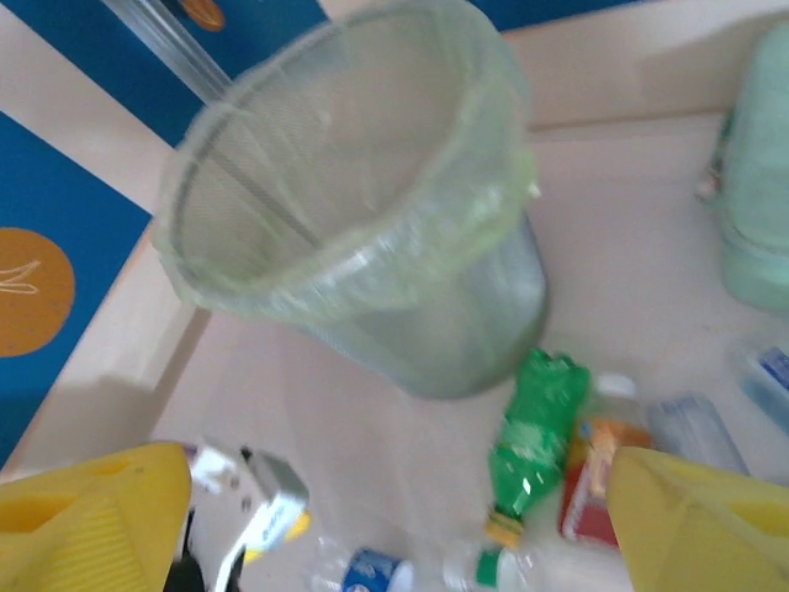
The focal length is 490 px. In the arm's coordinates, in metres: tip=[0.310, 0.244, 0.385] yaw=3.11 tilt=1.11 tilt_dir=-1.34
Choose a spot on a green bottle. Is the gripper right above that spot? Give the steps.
Green bottle: pixel (527, 455)
Where the gripper would land: (615, 574)
Error right in the image ≈ -0.043 m
Error up in the image ≈ 0.082 m
Image right, in the arm's axes = (cos(yaw), sin(yaw)) = (cos(3.11), sin(3.11)) = (-1.000, 0.032)
Image up, in the arm's axes = (-sin(yaw), cos(yaw)) = (-0.032, -1.000)
Move = error right × image right + error up × image up = -0.043 × (-1.000, 0.032) + 0.082 × (-0.032, -1.000) = (0.040, -0.083) m
New position = tip + move = (0.310, 0.244) + (0.040, -0.083) = (0.350, 0.161) m
Distance to move = √(0.040² + (-0.083)²) = 0.092 m
Lined up (within 0.02 m)? 0.092 ≥ 0.02, so no
